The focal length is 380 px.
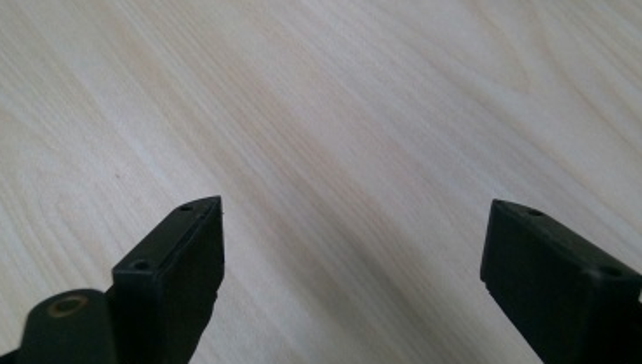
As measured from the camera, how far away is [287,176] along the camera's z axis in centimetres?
14.6

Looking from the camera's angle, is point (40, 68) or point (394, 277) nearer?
point (394, 277)

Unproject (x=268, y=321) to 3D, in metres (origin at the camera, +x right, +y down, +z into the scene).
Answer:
(-0.019, 0.051, 0.138)

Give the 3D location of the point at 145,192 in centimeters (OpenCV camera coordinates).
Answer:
(-7.0, 0.4, 14.9)

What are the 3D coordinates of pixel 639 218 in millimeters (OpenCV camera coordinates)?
(112, 13, 134)

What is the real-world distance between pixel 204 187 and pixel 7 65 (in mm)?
106

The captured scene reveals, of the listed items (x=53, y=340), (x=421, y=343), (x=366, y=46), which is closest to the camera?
(x=53, y=340)

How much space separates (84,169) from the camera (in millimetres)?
153

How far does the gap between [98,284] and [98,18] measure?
0.113 m

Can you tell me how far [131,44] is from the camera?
6.33 inches

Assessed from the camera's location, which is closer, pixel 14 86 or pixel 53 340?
pixel 53 340

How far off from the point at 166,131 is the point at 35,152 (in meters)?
0.057

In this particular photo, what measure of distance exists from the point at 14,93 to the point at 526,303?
203 mm

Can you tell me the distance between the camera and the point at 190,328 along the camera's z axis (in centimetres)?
7.6

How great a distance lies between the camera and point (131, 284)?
0.207 ft

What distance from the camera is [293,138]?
149mm

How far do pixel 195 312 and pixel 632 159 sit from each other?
155 mm

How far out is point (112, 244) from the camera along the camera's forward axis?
0.147 meters

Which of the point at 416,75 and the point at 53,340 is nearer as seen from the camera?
the point at 53,340

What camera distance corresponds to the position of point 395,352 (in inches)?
5.22

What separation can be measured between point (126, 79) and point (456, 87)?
13.5 centimetres

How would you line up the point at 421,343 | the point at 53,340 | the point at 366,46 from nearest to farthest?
the point at 53,340, the point at 421,343, the point at 366,46

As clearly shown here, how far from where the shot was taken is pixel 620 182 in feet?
0.447
